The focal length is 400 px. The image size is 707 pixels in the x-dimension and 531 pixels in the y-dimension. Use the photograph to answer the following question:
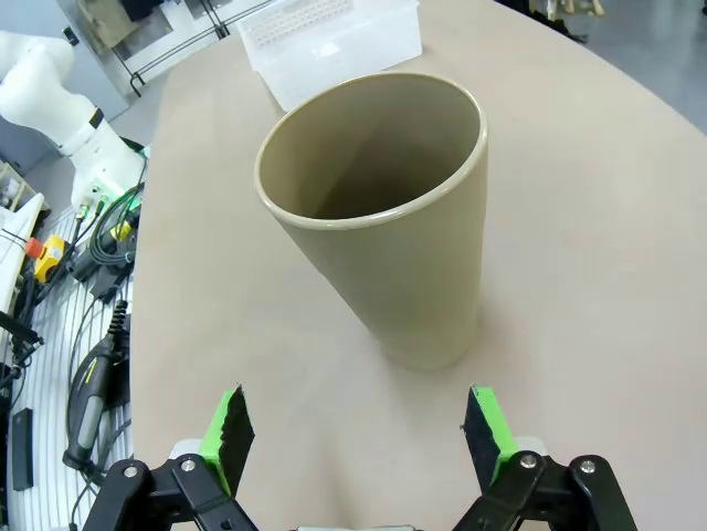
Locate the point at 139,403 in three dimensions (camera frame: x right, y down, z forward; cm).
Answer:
(-18.2, 10.4, 29.6)

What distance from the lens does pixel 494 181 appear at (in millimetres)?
311

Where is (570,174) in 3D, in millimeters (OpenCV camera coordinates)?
(179, -88, 294)

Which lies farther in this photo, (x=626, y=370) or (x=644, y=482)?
(x=626, y=370)

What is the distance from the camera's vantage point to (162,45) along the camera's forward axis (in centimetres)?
297.9

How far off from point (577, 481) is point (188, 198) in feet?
1.473

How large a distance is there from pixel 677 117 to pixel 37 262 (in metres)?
1.083

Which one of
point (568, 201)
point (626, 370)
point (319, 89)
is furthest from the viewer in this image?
point (319, 89)

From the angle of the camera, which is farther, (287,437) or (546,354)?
(287,437)

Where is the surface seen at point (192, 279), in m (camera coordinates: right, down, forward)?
(-0.151, -0.001, 0.353)

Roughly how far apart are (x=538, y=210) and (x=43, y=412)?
770 millimetres

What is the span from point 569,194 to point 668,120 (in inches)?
6.87

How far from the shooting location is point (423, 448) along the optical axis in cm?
22.2

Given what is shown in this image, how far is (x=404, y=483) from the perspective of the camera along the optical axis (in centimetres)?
21.4

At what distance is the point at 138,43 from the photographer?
9.392ft

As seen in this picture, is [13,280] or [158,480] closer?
[158,480]

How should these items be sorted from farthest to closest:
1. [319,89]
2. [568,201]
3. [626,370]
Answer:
1. [319,89]
2. [568,201]
3. [626,370]

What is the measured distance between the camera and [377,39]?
41.2 centimetres

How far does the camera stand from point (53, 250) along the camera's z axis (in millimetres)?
663

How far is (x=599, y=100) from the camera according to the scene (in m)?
0.330

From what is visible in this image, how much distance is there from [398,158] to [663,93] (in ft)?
6.884

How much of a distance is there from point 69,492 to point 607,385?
66.3 cm

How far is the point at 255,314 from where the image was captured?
310 millimetres
